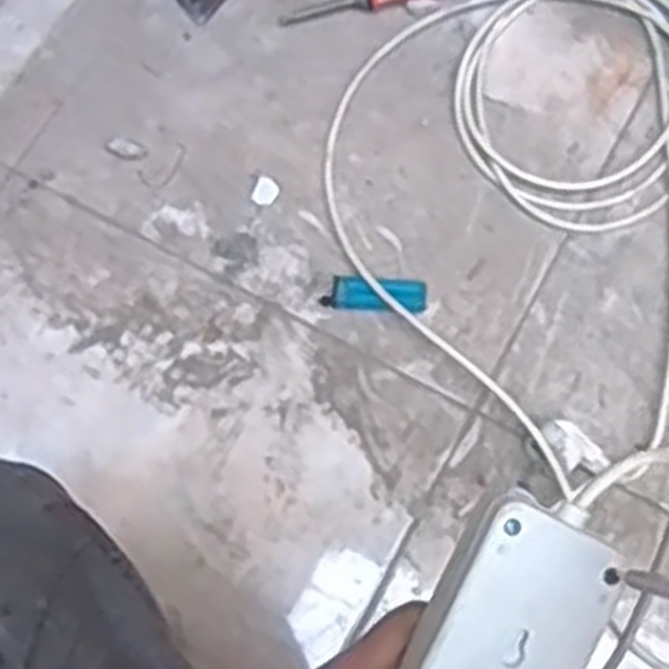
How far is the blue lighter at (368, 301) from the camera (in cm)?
80.8
